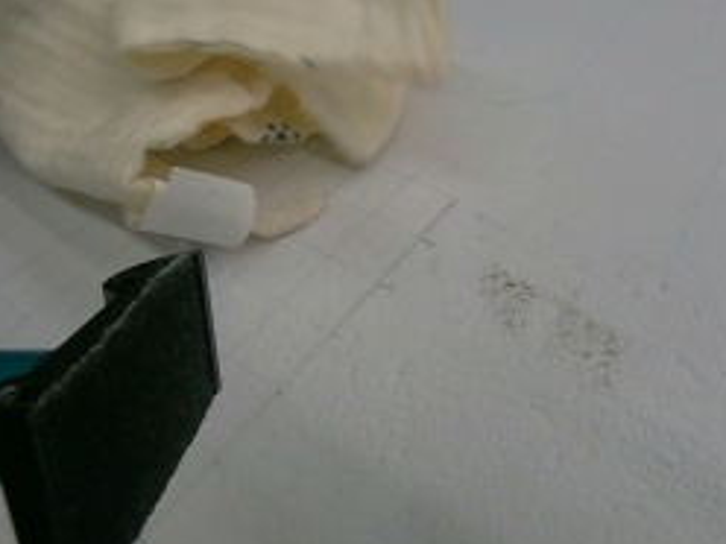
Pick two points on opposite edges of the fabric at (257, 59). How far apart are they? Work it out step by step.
Actual size ≈ 15.6 cm
Endpoints: (7, 140), (441, 0)
Size in the image = √((441 - 7)² + (140 - 0)²) = 456 px
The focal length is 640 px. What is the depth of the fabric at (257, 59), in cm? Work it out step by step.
Depth = focal length × actual size / size in the image = 640 × 15.6 / 456 = 21.9 cm
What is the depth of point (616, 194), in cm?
23.5
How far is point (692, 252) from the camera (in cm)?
21.6
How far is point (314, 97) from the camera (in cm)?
21.7
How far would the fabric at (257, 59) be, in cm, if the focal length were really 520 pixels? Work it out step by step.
Depth = focal length × actual size / size in the image = 520 × 15.6 / 456 = 17.8 cm
